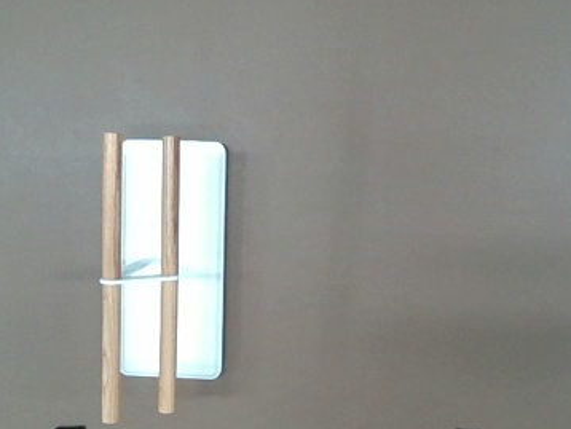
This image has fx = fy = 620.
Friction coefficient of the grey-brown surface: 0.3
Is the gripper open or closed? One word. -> Open
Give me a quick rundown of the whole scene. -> Two wooden sticks joined by a thin white band lie next to and across a pale, rounded rectangular object on the left side. The rest of the surface is plain grey-brown and empty. Small dark bits, likely gripper tips, show at the bottom edge.
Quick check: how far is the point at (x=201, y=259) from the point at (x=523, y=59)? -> They're about 15 inches apart.
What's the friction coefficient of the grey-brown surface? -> The friction coefficient of the grey-brown surface is 0.3.
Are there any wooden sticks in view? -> Yes, there are two wooden sticks in view.
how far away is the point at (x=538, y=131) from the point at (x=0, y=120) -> My estimate is 21 inches.
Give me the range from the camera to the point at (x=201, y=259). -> 25 inches, roughly.
